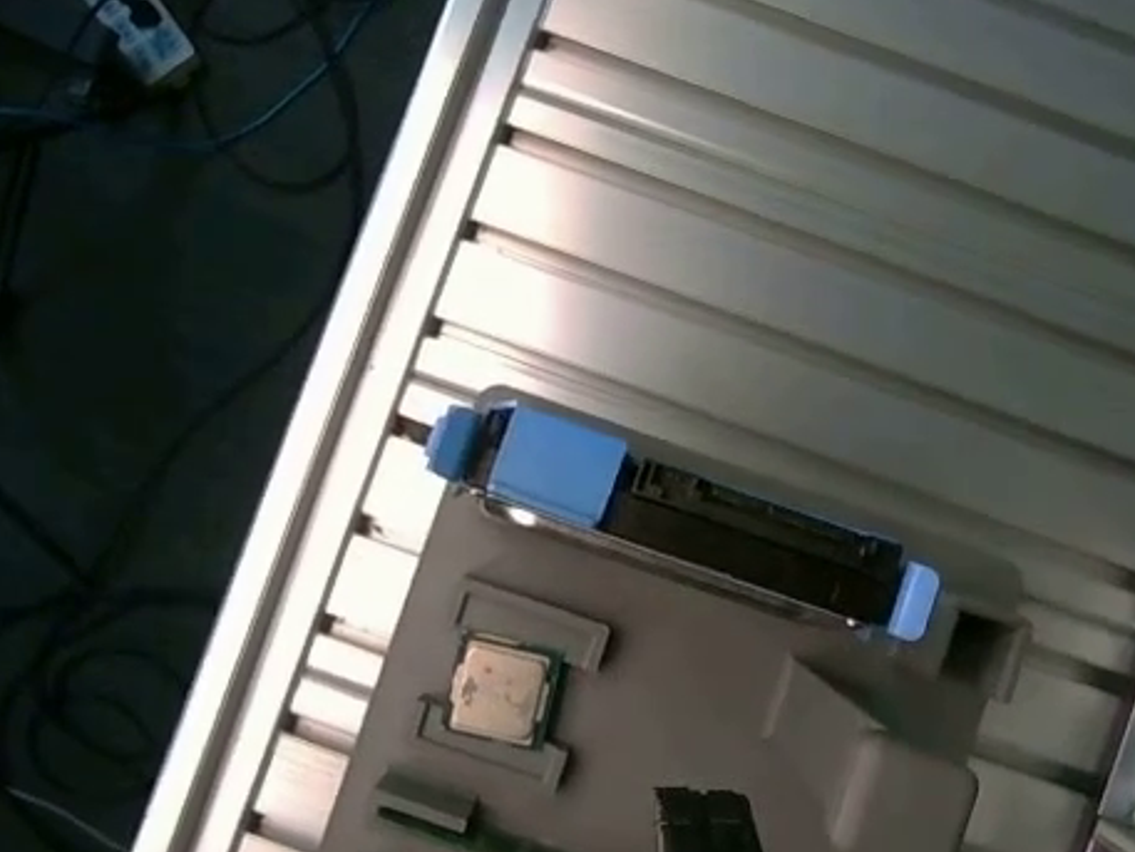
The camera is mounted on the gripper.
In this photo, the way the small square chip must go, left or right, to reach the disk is right.
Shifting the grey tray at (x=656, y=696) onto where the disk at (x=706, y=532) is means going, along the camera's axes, 0.01m to the right, 0.07m up and 0.15m back.
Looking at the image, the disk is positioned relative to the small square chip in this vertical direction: up.
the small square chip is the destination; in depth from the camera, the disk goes farther
